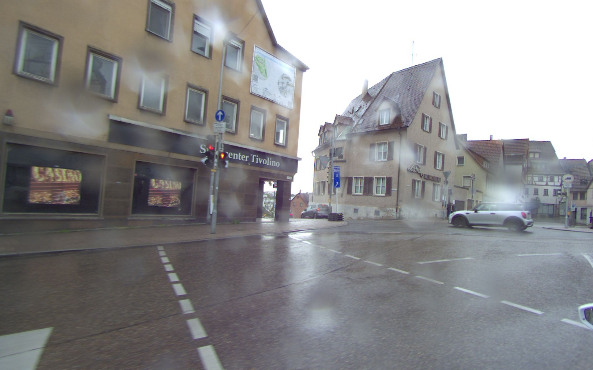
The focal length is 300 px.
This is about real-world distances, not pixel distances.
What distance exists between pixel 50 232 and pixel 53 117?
353cm

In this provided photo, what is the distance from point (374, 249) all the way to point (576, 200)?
50.3m

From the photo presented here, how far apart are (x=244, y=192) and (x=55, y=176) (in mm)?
7644

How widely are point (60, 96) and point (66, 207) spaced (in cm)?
351

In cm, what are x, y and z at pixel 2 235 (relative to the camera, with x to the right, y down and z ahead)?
(-856, 133, 878)

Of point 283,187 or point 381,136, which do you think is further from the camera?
point 381,136

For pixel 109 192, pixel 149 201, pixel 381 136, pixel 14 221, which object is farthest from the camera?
pixel 381 136

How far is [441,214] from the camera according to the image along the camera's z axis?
2718 cm

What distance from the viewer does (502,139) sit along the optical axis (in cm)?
5799

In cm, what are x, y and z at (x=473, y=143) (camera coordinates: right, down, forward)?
(2930, -707, 5095)

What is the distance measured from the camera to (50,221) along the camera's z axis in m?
9.81

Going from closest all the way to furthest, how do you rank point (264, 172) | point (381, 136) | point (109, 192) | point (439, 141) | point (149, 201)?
1. point (109, 192)
2. point (149, 201)
3. point (264, 172)
4. point (381, 136)
5. point (439, 141)

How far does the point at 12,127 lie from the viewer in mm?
9023

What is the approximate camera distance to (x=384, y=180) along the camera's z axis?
2835cm

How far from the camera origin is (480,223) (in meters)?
16.0

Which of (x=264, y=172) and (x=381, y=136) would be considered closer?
(x=264, y=172)

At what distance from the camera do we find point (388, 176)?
28.0m

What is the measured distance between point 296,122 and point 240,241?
747cm

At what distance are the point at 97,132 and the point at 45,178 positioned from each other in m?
2.10

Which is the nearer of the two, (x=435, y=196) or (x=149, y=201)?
(x=149, y=201)

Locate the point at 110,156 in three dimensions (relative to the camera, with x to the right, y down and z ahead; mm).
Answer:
(-6798, -1057, 10991)

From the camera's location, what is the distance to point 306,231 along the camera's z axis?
10.9m

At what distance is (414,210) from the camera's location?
93.3ft
